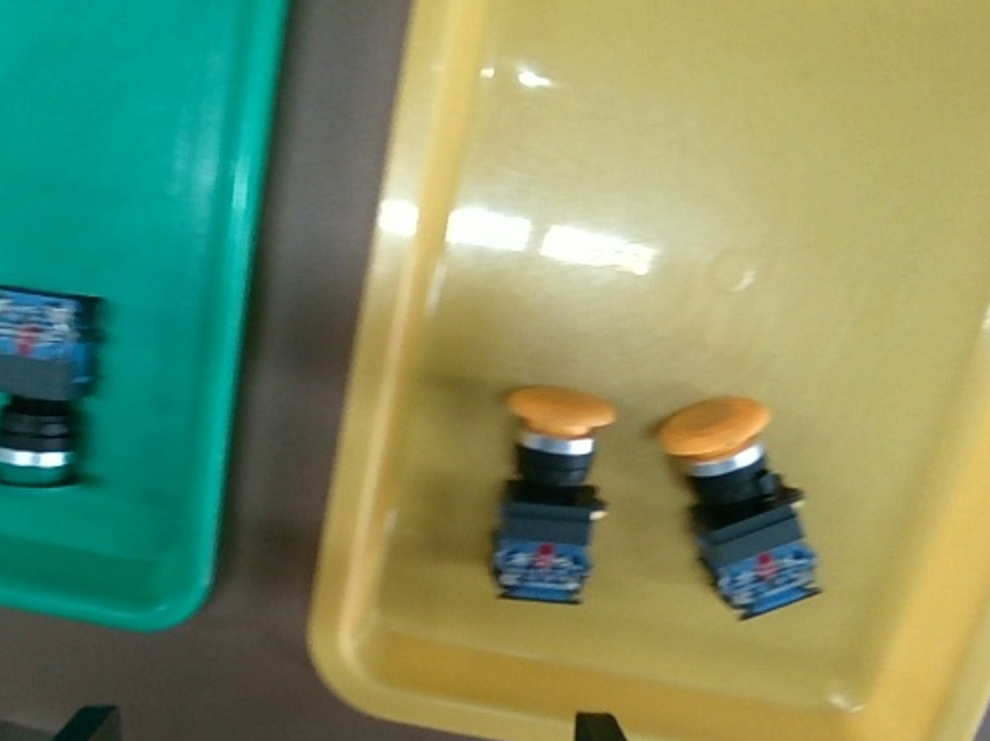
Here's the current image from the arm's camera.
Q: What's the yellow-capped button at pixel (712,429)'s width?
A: Around 3.9 centimeters across.
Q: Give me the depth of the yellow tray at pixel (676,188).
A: Somewhere near 28.3 centimeters.
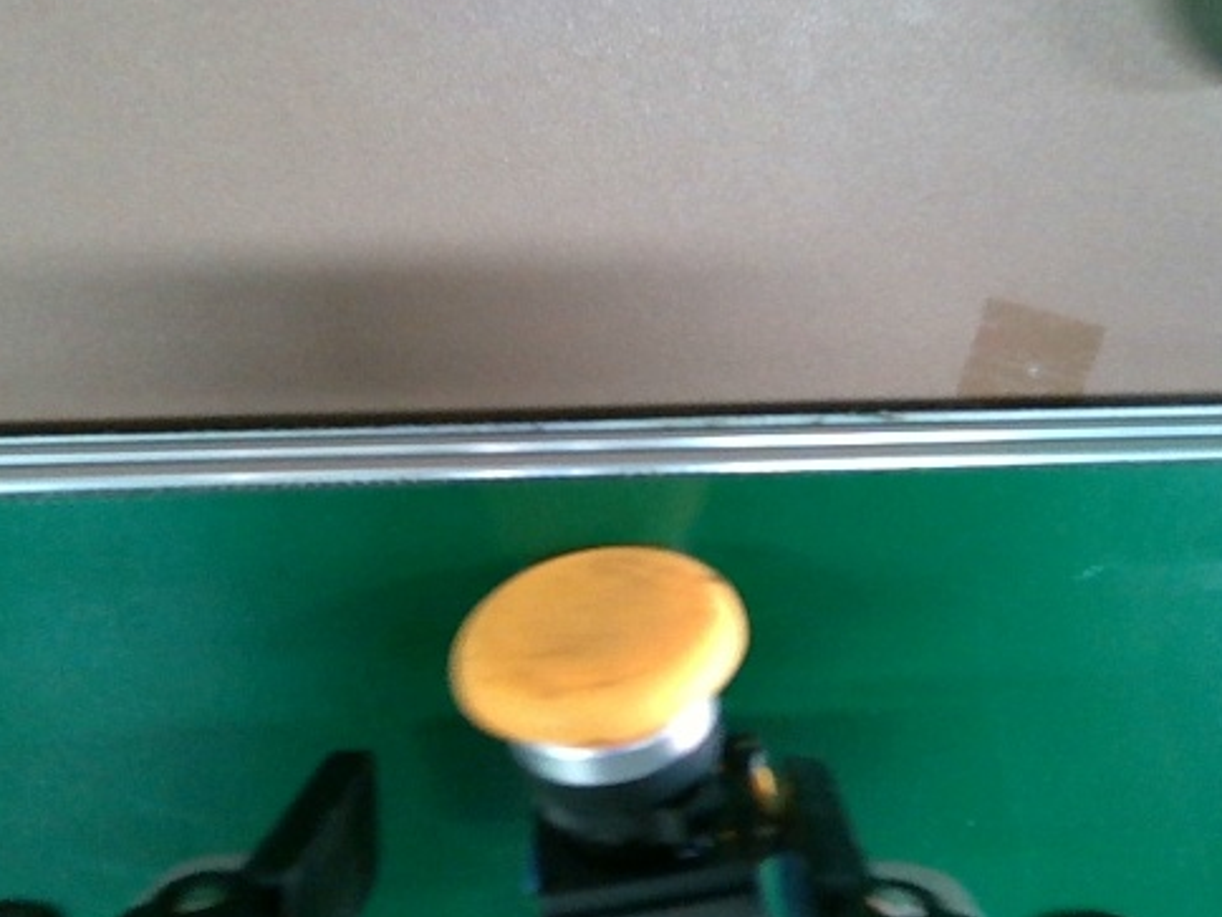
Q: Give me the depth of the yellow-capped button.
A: Somewhere near 13.7 centimeters.
